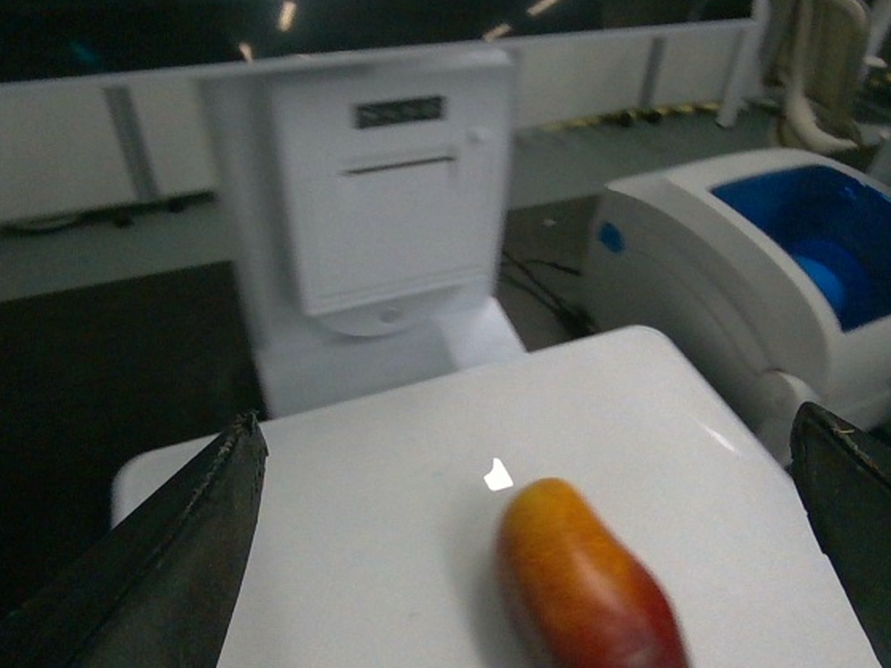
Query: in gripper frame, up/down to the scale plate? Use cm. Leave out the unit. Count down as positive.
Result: 19.3
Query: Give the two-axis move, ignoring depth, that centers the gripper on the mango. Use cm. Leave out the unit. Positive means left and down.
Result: [-4.0, 15.5]
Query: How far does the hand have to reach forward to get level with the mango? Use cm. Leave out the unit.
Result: 8.5
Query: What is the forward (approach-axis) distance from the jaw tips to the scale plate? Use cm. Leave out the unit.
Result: 13.7
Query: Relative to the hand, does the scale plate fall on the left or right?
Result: left
